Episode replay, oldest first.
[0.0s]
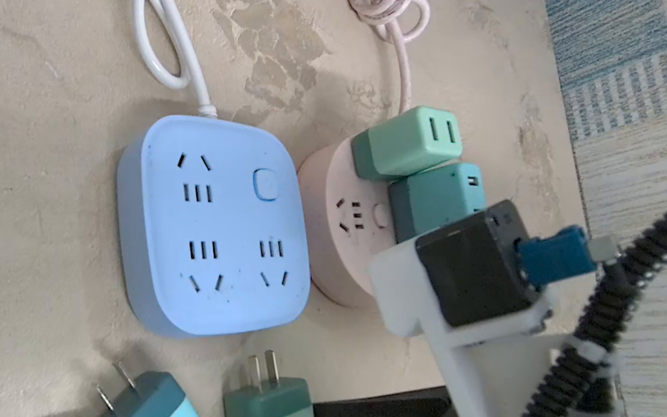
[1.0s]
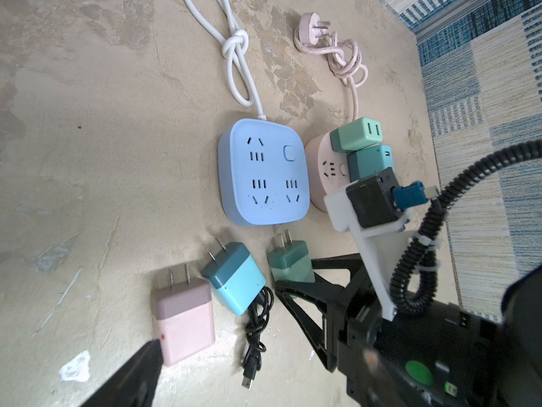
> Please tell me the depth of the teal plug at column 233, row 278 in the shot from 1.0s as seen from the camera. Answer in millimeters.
192
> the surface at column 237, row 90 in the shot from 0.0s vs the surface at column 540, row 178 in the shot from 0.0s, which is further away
surface at column 540, row 178 in the shot from 0.0s
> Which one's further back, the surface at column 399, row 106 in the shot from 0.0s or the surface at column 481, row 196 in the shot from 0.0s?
surface at column 399, row 106 in the shot from 0.0s
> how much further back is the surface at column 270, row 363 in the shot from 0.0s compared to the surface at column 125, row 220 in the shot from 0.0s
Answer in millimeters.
60
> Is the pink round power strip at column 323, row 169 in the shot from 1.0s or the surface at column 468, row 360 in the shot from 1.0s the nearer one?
surface at column 468, row 360 in the shot from 1.0s
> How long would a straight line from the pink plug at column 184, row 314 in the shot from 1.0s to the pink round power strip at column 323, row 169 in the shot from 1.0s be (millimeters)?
205
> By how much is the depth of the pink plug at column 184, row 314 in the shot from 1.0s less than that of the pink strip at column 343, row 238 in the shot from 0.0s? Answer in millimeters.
125
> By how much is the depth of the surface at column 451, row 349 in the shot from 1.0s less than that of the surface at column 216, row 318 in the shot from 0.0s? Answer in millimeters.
58
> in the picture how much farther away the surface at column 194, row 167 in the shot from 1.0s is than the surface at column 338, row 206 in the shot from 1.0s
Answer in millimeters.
34
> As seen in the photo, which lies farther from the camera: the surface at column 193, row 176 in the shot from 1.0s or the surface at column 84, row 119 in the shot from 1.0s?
surface at column 193, row 176 in the shot from 1.0s
